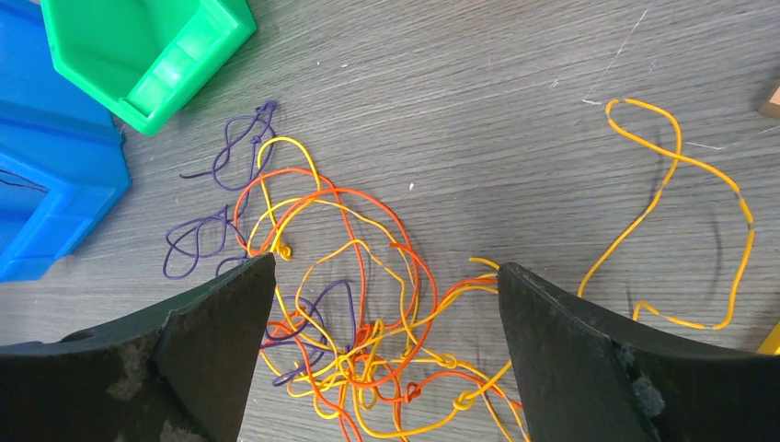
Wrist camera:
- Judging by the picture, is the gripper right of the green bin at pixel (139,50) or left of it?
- Right
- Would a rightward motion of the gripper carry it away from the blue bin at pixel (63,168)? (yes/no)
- Yes
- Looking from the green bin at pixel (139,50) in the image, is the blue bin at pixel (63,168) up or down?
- Down
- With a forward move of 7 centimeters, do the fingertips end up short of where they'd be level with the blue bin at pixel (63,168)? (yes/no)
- Yes
